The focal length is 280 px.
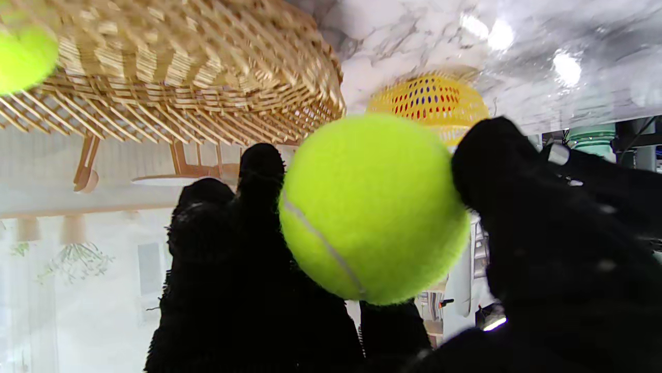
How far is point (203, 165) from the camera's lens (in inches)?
26.00

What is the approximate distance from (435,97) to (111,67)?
32.2cm

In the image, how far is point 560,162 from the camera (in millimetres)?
212

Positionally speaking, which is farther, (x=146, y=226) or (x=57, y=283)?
(x=146, y=226)

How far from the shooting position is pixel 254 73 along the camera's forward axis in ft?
0.490

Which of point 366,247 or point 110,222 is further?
point 110,222

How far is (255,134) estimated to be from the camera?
13.32 inches

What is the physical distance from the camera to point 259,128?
33.5 cm

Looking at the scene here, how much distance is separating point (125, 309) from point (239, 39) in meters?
0.575

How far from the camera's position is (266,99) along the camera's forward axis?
0.321 metres

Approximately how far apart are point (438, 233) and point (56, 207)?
634 mm

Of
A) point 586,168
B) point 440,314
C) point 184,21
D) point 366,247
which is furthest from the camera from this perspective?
point 440,314

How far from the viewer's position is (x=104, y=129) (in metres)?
0.285

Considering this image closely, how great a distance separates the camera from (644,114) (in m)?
0.578

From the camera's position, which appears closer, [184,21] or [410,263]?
[410,263]

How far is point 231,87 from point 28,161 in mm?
428

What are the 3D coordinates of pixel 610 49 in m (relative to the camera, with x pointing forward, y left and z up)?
(0.292, -0.303, 0.147)

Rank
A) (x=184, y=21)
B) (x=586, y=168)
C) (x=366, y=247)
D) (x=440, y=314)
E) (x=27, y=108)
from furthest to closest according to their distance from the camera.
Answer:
(x=440, y=314)
(x=27, y=108)
(x=586, y=168)
(x=184, y=21)
(x=366, y=247)

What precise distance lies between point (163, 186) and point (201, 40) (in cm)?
54.2

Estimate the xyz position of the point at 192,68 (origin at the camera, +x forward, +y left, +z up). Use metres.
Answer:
(0.263, 0.123, 0.113)

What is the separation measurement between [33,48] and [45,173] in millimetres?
481

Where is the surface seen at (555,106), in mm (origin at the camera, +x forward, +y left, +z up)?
(505, -418, 149)

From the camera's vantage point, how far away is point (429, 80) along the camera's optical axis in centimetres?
33.1
